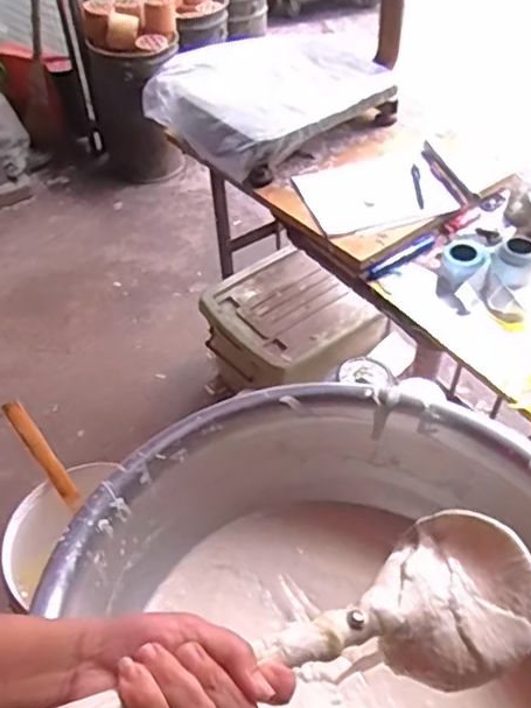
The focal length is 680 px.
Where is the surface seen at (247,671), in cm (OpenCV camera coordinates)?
(-0.9, 16.5, 34.6)

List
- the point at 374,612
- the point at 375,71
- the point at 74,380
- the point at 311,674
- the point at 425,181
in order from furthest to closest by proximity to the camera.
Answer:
the point at 74,380
the point at 375,71
the point at 425,181
the point at 311,674
the point at 374,612

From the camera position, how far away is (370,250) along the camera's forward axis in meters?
1.091

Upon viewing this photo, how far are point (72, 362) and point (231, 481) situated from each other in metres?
1.088

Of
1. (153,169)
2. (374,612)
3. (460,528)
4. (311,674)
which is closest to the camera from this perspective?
(374,612)

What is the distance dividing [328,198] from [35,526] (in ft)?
2.342

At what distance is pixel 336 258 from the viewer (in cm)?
111.3

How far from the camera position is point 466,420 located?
74.2 centimetres

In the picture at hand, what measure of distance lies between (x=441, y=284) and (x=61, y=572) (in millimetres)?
713

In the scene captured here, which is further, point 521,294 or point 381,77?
point 381,77

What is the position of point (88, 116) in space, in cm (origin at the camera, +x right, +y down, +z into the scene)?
(-68.6, -91.9, 263.9)

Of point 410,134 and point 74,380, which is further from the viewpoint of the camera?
point 74,380

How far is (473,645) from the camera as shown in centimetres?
42.3

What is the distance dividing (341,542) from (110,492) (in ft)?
0.975

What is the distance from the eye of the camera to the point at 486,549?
1.510 feet

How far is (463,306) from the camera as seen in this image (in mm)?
1037

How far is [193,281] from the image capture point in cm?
208.2

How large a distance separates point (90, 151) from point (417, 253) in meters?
1.783

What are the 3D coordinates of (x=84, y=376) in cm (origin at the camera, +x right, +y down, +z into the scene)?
(-47.5, 5.9, 177.0)

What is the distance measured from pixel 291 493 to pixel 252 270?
3.002 ft

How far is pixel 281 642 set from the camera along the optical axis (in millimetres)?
386

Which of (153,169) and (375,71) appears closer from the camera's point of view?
(375,71)

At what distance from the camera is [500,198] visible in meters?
1.220
